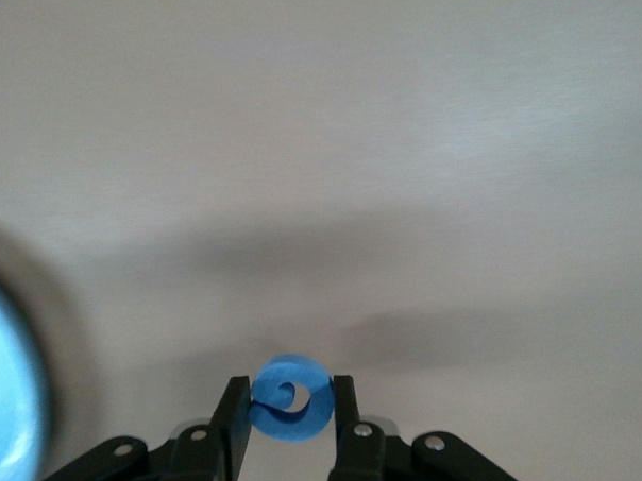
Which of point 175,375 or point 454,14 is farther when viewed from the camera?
point 175,375

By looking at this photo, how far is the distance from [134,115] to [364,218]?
0.12 meters

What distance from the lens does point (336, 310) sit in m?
0.20

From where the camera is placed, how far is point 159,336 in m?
0.21

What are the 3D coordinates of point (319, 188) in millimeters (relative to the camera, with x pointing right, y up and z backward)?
(-1, 24, -192)

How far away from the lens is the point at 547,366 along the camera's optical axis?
0.625ft

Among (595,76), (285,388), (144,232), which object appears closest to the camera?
(285,388)

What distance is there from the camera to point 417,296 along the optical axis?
0.19 metres

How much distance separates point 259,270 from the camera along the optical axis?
0.657 ft

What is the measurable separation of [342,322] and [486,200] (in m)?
0.09

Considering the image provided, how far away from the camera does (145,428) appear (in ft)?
0.72

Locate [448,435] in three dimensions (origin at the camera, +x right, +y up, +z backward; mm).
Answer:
(34, -52, -109)

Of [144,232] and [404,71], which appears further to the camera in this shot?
[144,232]

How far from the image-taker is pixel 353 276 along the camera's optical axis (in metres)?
0.20

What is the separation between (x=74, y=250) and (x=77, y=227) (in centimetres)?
1.2

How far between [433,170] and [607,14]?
9.3 centimetres

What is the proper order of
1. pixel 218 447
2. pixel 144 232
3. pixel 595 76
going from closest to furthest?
pixel 218 447 → pixel 595 76 → pixel 144 232

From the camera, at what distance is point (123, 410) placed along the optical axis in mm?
218

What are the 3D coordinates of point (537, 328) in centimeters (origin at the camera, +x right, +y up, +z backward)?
(10.0, -4.1, -18.9)

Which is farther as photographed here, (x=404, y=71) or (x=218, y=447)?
(x=404, y=71)

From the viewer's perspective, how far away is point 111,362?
21.6cm

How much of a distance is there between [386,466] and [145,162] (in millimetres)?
171

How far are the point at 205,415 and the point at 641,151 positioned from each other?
23.9cm
